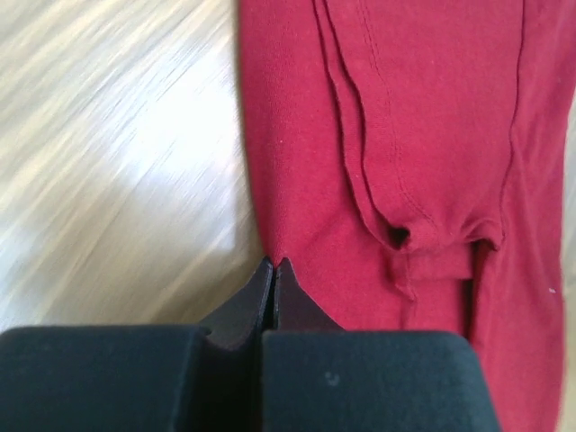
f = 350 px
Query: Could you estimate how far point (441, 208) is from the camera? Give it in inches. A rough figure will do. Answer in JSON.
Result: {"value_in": 7}
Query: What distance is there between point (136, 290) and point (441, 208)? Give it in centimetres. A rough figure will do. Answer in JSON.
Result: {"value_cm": 15}
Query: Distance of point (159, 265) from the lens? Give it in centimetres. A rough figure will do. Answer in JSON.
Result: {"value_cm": 13}
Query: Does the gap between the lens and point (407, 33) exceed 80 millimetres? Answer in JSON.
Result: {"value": true}
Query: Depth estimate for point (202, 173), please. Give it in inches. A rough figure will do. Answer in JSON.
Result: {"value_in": 5}
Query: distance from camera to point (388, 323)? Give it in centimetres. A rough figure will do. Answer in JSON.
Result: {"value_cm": 18}
